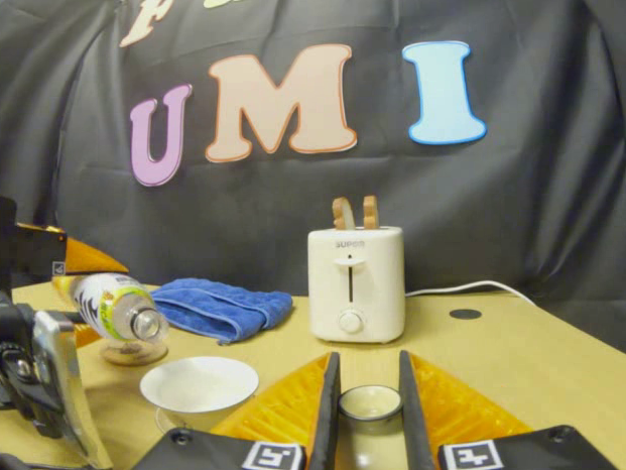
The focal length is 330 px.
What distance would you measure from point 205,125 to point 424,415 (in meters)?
0.959

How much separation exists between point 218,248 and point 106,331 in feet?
2.095

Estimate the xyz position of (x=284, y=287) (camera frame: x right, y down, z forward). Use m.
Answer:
(-0.077, 0.158, 0.846)

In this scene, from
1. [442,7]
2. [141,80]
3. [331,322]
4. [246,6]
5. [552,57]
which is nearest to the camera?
[331,322]

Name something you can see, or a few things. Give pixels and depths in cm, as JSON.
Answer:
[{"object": "white toaster", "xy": [355, 283], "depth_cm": 44.4}, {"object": "blue cloth", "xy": [222, 307], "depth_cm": 54.2}, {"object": "small round lid", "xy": [371, 405], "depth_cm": 12.0}]

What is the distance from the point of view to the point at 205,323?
0.517 metres

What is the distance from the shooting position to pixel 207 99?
86.6 centimetres

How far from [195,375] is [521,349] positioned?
16.09 inches

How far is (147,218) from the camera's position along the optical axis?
0.951 m

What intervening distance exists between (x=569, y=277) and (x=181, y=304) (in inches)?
33.86

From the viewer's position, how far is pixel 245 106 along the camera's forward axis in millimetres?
826

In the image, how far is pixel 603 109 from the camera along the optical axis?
507mm

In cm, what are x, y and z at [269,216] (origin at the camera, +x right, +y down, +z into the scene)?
(-11.4, -5.4, 83.6)

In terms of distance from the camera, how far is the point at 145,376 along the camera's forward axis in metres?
0.222

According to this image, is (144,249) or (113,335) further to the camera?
(144,249)

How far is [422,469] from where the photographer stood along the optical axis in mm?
60

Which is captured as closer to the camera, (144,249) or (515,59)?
(515,59)

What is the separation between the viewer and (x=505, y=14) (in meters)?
0.612
